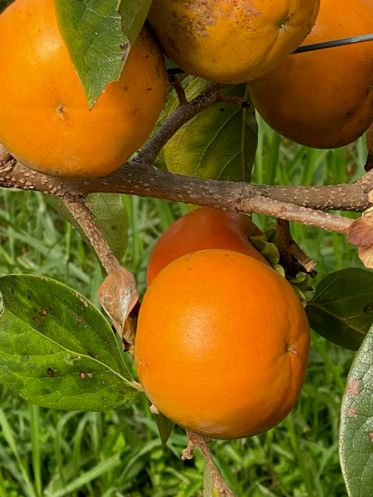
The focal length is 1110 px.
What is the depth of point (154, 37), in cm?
39.5
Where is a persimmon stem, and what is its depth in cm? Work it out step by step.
Pixel: (178, 122)
Edge pixels: (135, 162), (219, 83)
Span in the image = √((219 − 135)² + (162 − 83)²) = 115 px
True span ≈ 5.1 cm
Depth = focal length × true span / span in the image = 1110 × 5.1 / 115 = 49.2 cm
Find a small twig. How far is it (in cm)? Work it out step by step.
Pixel: (296, 214)
Edge pixels: (241, 201), (349, 225)
Span in the image = √((349 − 241)² + (225 − 201)²) = 111 px
True span ≈ 4.2 cm
Depth = focal length × true span / span in the image = 1110 × 4.2 / 111 = 42.0 cm
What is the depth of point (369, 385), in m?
0.405
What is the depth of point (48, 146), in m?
0.387
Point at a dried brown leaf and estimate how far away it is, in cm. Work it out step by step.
Pixel: (120, 301)
Edge pixels: (115, 264), (126, 349)
Span in the image = √((126 − 115)² + (349 − 264)²) = 86 px
True span ≈ 3.3 cm
Depth = focal length × true span / span in the image = 1110 × 3.3 / 86 = 42.6 cm
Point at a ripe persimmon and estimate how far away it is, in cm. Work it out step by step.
Pixel: (222, 343)
Edge pixels: (198, 250), (245, 435)
Span in the image = √((245 − 198)² + (435 − 250)²) = 191 px
True span ≈ 7.1 cm
Depth = focal length × true span / span in the image = 1110 × 7.1 / 191 = 41.3 cm
